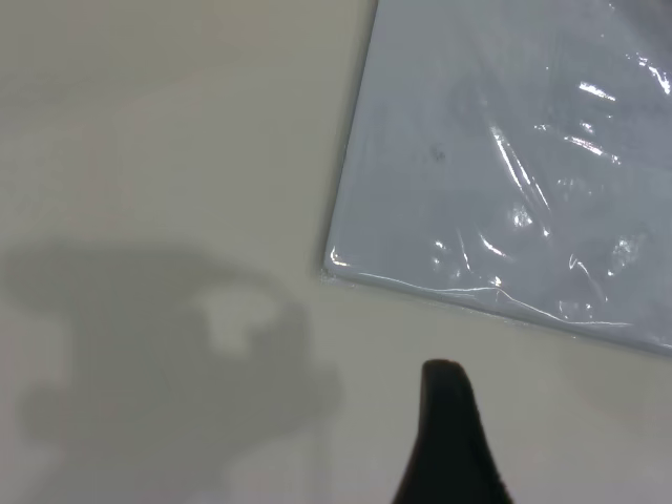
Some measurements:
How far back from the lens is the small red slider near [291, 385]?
not in view
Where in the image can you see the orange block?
no orange block in this image
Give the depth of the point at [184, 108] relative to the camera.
340 mm
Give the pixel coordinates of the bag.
[334, 264]
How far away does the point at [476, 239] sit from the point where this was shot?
378 mm
